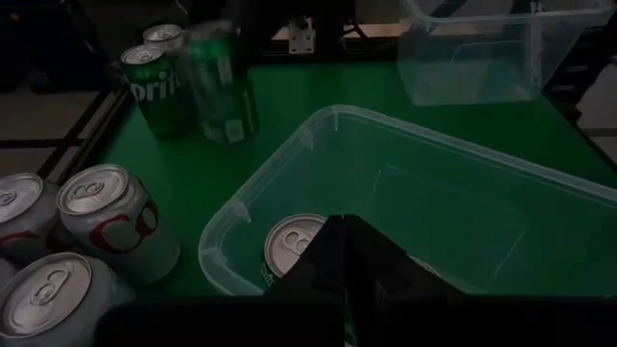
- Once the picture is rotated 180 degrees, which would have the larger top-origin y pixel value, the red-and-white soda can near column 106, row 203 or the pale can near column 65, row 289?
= the red-and-white soda can
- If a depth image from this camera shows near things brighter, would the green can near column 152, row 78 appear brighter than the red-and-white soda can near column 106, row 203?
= no
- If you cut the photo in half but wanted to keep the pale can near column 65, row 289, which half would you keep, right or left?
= left
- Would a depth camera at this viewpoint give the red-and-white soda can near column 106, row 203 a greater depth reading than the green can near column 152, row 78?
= no
